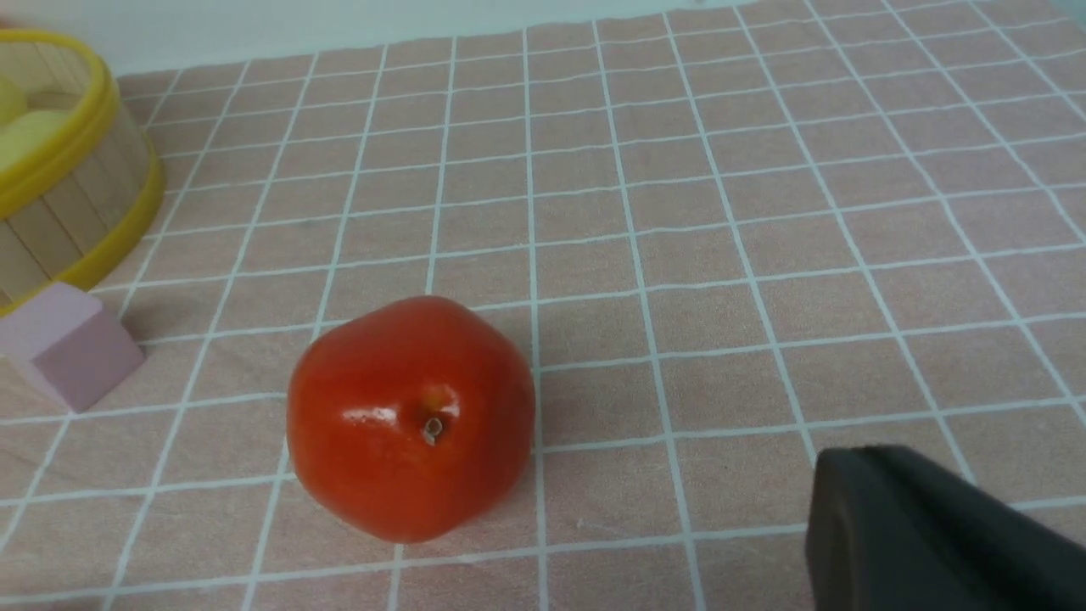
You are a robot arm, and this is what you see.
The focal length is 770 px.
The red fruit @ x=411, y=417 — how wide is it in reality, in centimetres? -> Something like 7.7 centimetres.
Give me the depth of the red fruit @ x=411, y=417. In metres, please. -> About 0.216 metres.
